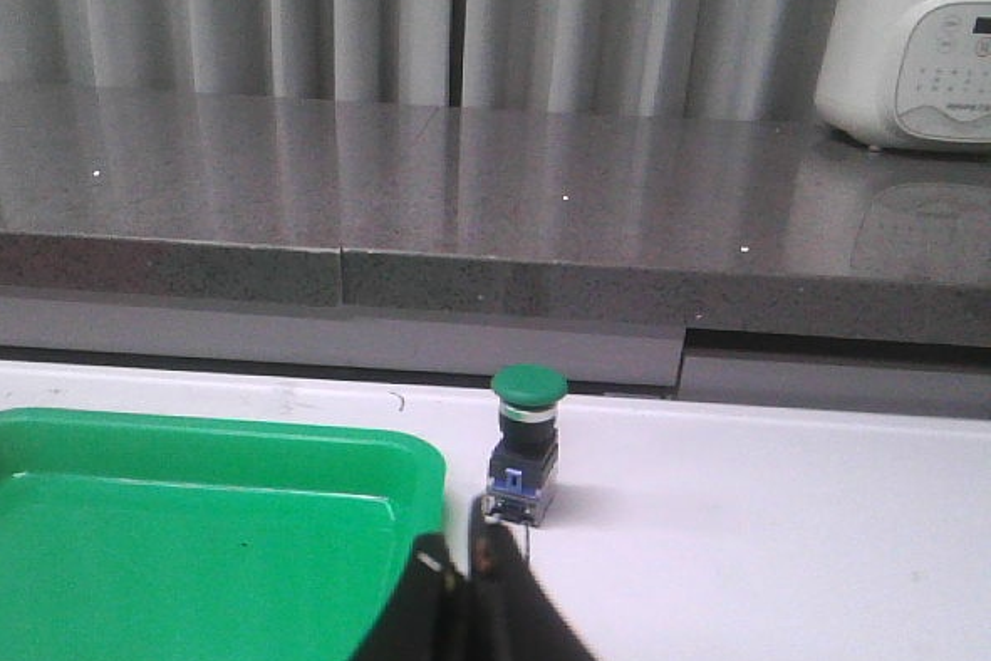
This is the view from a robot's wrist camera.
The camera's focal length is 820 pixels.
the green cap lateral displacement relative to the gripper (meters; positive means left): -0.032
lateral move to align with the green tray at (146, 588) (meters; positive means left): 0.139
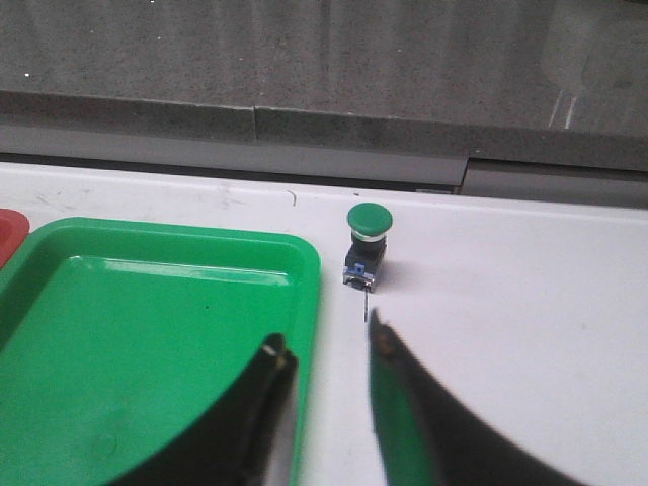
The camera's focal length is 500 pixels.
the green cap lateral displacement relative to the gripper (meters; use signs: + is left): -0.035
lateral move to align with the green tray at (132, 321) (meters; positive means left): 0.161
